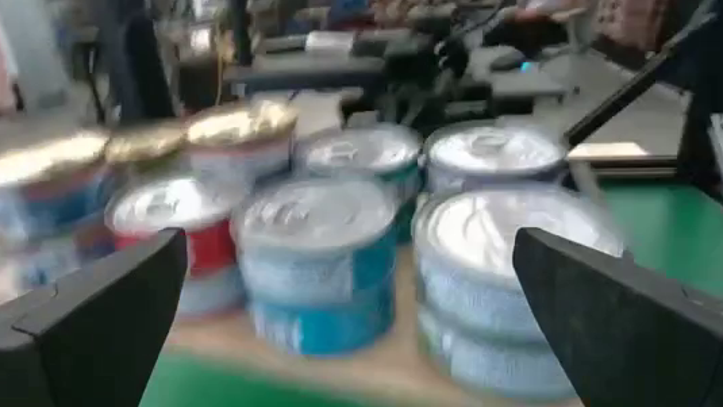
**Question:** Tell me how wide the tins is. Use centimetres. Number only.
**Answer:** 7.8

**Question:** Depth reading at the tins, in centimetres? Number only.
**Answer:** 19.6

